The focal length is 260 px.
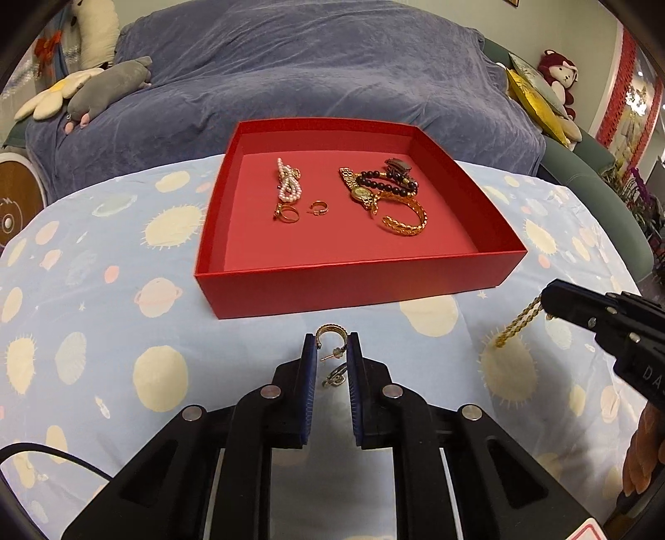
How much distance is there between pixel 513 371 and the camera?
15.8cm

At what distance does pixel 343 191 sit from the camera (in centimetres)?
26.1

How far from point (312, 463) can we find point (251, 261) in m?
0.150

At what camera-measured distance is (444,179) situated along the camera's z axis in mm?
267

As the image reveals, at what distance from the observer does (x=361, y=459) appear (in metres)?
0.119

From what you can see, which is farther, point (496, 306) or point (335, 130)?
point (335, 130)

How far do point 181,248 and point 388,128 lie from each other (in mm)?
291

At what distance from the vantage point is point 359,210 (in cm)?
24.5

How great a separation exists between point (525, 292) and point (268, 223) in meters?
0.261

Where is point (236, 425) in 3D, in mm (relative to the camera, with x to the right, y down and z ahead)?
(-28, 41, 60)

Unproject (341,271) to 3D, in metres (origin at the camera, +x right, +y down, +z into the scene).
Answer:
(0.004, -0.004, 0.142)

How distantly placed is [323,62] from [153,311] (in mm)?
1088

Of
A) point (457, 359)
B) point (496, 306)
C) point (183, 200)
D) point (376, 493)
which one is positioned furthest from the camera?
point (183, 200)

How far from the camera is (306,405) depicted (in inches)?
2.98

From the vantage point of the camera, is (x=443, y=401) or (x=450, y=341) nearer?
(x=443, y=401)

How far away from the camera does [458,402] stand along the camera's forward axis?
0.471 ft

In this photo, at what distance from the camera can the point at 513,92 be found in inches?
34.83

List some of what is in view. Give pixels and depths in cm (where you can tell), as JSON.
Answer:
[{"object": "silver ring", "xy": [335, 378]}, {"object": "blue-grey cover", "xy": [312, 71], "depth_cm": 69.1}, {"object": "gold bangle", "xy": [405, 218]}, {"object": "red tray", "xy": [358, 287], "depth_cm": 15.9}, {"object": "gold hoop earring", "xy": [331, 332]}]
